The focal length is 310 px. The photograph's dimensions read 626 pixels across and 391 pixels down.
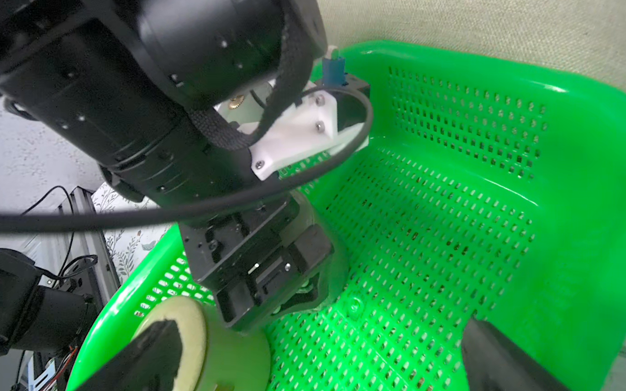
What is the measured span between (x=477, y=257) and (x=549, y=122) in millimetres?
107

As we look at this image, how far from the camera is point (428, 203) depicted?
285 mm

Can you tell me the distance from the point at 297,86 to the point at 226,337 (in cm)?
19.0

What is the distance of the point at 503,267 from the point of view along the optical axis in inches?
9.35

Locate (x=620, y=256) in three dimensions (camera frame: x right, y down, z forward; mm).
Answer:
(140, 26, 139)

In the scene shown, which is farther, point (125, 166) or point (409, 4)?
point (409, 4)

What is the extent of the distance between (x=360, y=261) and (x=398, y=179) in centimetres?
8.7

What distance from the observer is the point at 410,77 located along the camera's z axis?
26.3 cm

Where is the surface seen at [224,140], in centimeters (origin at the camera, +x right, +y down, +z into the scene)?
(-4.2, -2.5, 14.6)

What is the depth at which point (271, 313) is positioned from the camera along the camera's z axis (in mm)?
185

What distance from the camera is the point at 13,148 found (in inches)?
21.63

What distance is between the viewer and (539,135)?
0.687ft

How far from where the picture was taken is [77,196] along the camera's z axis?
0.615 m

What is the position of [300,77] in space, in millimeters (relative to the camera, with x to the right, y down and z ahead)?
(-5, -44, 117)

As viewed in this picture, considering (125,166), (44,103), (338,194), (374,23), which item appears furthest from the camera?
(338,194)

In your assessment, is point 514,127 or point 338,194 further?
point 338,194

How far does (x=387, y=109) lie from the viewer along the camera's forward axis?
12.24 inches

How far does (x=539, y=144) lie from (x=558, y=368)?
14.2 cm

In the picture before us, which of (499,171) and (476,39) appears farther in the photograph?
(499,171)

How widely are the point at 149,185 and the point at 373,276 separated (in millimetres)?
200

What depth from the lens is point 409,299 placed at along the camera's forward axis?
0.844 feet

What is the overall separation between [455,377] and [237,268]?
171mm

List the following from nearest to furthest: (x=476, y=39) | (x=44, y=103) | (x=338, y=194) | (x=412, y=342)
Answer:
(x=44, y=103), (x=476, y=39), (x=412, y=342), (x=338, y=194)
